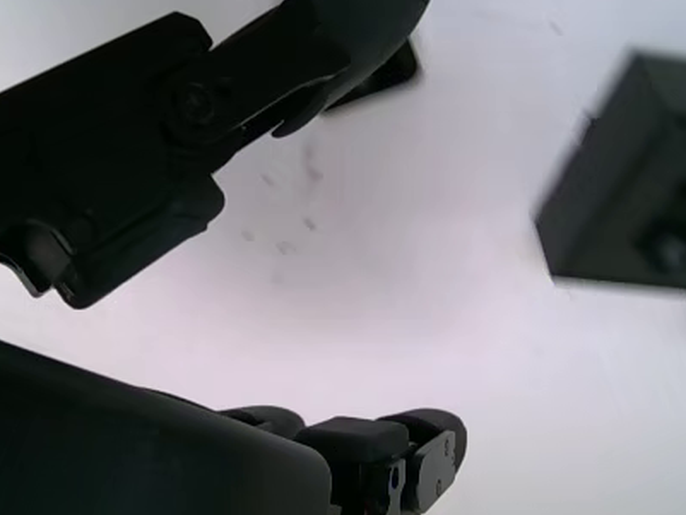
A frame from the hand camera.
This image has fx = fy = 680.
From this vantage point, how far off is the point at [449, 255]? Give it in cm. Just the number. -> 33.1
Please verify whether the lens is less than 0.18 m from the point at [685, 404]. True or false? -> False
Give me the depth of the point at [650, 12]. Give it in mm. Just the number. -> 237
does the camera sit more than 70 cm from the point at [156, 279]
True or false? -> False
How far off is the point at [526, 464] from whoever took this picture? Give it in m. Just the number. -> 0.514
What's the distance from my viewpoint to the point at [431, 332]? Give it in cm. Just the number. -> 38.1
